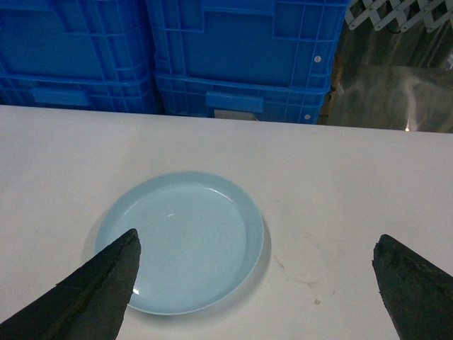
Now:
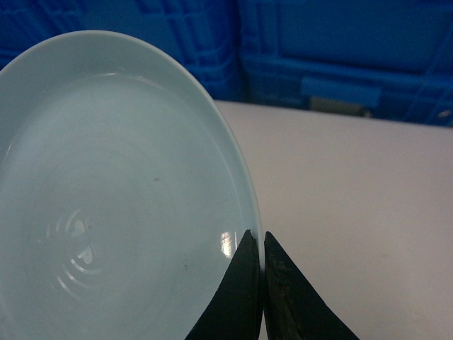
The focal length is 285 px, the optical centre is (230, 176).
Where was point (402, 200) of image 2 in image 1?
[286, 167]
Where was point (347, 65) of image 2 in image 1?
[238, 81]
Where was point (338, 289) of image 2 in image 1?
[247, 227]
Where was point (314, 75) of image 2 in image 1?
[214, 89]
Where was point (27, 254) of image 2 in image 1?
out of view
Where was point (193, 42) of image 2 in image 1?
[114, 58]
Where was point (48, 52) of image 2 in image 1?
out of view
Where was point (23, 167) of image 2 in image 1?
out of view
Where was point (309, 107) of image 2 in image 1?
[214, 119]
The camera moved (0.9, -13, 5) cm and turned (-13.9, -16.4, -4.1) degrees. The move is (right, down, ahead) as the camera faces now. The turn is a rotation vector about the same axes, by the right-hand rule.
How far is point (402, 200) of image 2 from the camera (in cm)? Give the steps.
In image 1: (286, 167)
Lens distortion: small
Without the rotation = (286, 167) rotated by (13.9, 16.4, 4.1) degrees = (386, 98)
Shift in y = 98 - 200 = -102 px
Pixels from centre = 98 - 176 = -78 px
Depth = (focal length × move down - pixels from centre × move ahead) / shift = (285 × (-13) - (-78) × 5) / (-102) = (-3705 - (-390)) / (-102) = -3315 / (-102) = 32.5 cm
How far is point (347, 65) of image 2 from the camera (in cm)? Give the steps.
In image 1: (238, 81)
Lens distortion: small
Without the rotation = (238, 81) rotated by (13.9, 16.4, 4.1) degrees = (341, -9)
Shift in y = -9 - 65 = -74 px
Pixels from centre = -9 - 176 = -185 px
Depth = (focal length × move down - pixels from centre × move ahead) / shift = (285 × (-13) - (-185) × 5) / (-74) = (-3705 - (-925)) / (-74) = -2780 / (-74) = 37.6 cm
